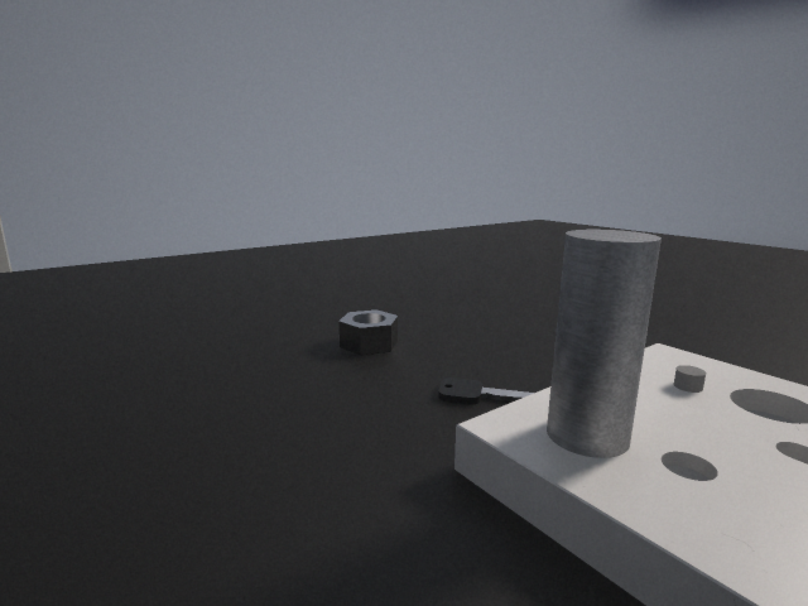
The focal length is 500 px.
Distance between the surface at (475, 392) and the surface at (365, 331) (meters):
0.080
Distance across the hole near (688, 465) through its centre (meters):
0.016
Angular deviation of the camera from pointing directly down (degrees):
74
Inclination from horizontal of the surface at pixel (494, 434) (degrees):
0
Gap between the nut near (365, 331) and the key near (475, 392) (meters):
0.053
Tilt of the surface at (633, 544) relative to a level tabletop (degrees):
90
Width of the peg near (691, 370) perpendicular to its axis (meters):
0.011
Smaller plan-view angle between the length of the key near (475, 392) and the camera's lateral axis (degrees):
14
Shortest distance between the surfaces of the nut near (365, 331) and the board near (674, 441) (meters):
0.109
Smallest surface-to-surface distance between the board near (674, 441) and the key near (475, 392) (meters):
0.011
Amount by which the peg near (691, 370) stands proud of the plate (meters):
0.008
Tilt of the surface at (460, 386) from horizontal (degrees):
0
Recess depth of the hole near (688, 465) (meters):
0.005
